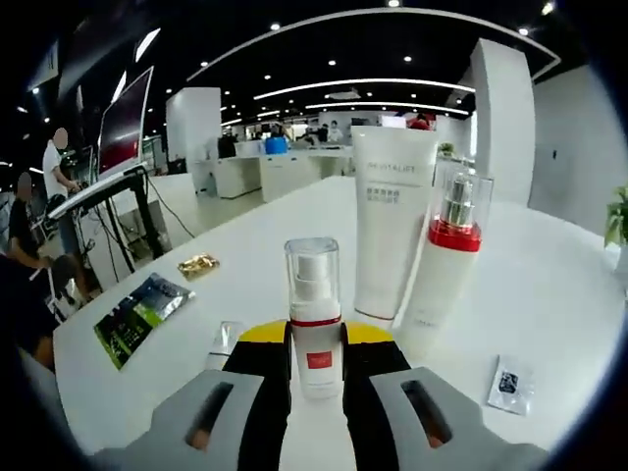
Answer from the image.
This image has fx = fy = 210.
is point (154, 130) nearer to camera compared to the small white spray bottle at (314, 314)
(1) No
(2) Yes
(1)
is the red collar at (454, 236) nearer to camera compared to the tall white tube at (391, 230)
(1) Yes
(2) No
(1)
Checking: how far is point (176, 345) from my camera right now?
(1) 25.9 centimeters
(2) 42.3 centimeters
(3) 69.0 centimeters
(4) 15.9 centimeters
(4)
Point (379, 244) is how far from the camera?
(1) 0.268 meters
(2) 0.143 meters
(2)
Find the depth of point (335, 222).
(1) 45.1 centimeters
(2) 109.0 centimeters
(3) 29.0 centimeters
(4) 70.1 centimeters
(1)
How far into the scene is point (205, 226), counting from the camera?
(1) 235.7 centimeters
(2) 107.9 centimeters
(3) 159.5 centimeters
(1)
